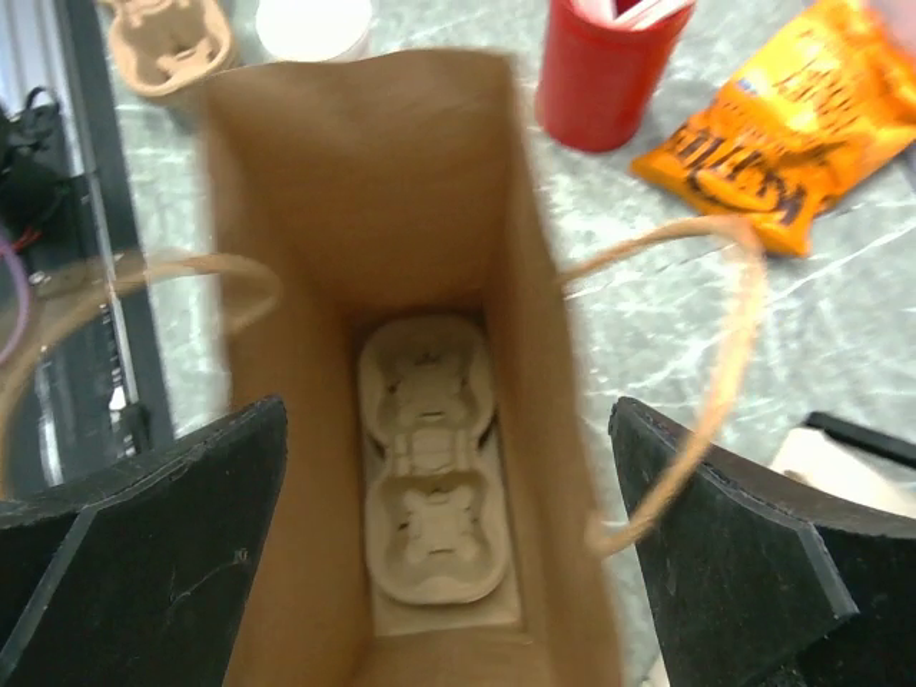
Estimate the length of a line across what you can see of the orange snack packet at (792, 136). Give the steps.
Real span ≈ 15.2 cm
Opposite edges: (735, 72), (844, 193)
Span in the image = √((844 − 735)² + (193 − 72)²) = 163 px
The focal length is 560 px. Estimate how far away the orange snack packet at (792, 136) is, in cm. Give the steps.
Depth = focal length × real span ÷ span in the image = 560 × 15.2 ÷ 163 = 52.2 cm
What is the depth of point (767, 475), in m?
0.092
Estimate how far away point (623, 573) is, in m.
0.447
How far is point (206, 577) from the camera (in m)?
0.105
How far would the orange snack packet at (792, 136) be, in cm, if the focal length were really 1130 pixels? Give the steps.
Depth = focal length × real span ÷ span in the image = 1130 × 15.2 ÷ 163 = 105.4 cm
